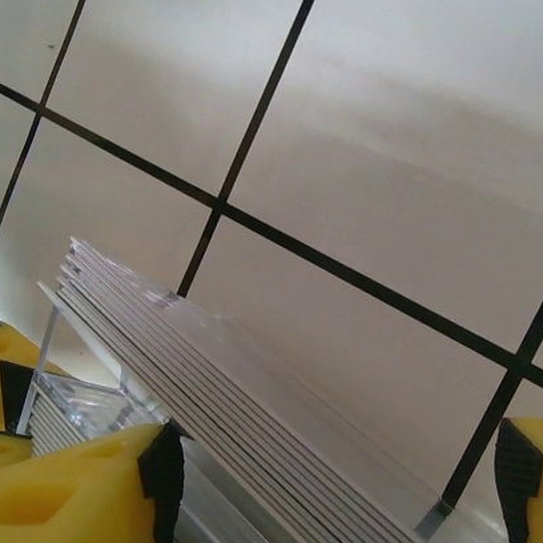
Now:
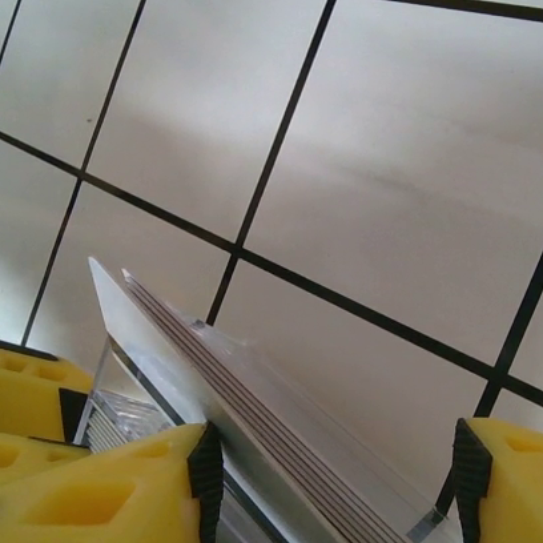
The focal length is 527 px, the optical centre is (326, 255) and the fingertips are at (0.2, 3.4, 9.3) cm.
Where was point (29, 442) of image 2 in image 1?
out of view
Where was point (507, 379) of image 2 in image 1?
[530, 369]
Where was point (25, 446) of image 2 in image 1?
out of view
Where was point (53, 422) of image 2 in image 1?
out of view
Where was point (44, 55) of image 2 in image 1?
out of view
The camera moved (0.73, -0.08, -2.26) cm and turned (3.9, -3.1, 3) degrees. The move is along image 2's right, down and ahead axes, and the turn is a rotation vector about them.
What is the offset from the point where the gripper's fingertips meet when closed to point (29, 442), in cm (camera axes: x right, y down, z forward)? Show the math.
In image 1: out of view, so can't triangulate
Depth by eye ~ 13.4 cm
Right of the camera = (x - centre x) * depth / focal length = (29 - 326) * 13.4 / 527 = -7.6 cm
Down from the camera = (y - centre y) * depth / focal length = (442 - 255) * 13.4 / 527 = 4.8 cm
From the fingertips = (right, down, depth) - fingertips = (-7.6, 4.8, 13.4) - (0.2, 3.4, 9.3) = (-7.8, 1.4, 4.1) cm
Between the fingers? no
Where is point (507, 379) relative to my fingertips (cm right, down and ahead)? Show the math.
In image 1: (530, 369)
Lens distortion: small
Without the rotation = (530, 369) rotated by (-3.9, 3.1, -3) degrees = (574, 398)
Disparity in x = 574 - 507 = 67 px
Pixels from centre = 574 - 326 = 248 px
Depth = (focal length * move right - pixels from centre * move ahead) / disparity = (527 * 0.73 - 248 * (-2.26)) / 67 = (384.71 - (-560.48)) / 67 = 945.19 / 67 = 14.1 cm
Right of the camera = (x - centre x) * depth / focal length = (507 - 326) * 14.1 / 527 = 4.8 cm
Down from the camera = (y - centre y) * depth / focal length = (379 - 255) * 14.1 / 527 = 3.3 cm
From the fingertips = (right, down, depth) - fingertips = (4.8, 3.3, 14.1) - (0.2, 3.4, 9.3) = (4.6, -0.1, 4.8) cm
Between the fingers? no
